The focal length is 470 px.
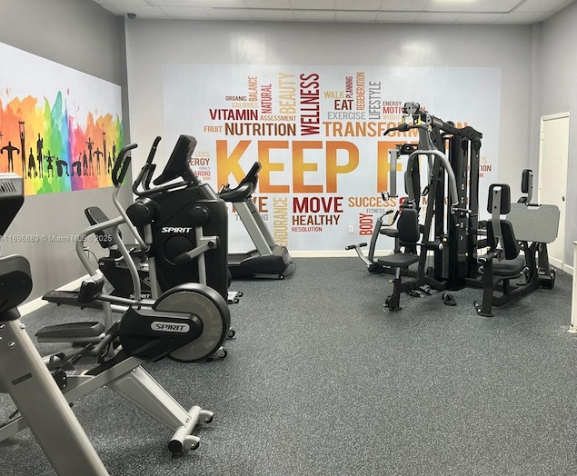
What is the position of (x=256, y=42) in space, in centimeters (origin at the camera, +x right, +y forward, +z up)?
(-46, 674, 282)

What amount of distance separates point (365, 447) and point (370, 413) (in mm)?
329

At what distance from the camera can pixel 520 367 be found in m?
3.14

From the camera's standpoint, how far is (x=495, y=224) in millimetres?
4268

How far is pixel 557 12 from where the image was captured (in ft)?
20.3

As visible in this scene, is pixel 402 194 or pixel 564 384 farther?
pixel 402 194

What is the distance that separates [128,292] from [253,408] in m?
2.10

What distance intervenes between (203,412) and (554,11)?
21.9ft

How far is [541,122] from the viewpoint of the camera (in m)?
6.69

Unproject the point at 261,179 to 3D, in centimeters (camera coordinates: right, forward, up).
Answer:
(-41, 697, 87)

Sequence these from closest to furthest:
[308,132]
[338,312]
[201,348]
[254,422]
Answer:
[201,348] < [254,422] < [338,312] < [308,132]

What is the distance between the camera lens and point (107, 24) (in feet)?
20.8

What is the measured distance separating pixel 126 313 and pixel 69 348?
184 centimetres

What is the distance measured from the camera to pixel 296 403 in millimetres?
2701

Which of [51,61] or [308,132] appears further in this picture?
[308,132]

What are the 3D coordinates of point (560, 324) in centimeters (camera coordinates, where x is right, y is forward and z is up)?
(230, 397, -74)

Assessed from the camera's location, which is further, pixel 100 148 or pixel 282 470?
pixel 100 148

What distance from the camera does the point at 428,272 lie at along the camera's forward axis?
532 centimetres

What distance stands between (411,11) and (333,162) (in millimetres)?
2245

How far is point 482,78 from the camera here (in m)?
6.87

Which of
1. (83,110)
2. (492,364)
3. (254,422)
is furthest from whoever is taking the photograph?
(83,110)

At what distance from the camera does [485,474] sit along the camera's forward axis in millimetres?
2044

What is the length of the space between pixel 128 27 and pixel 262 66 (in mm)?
1972
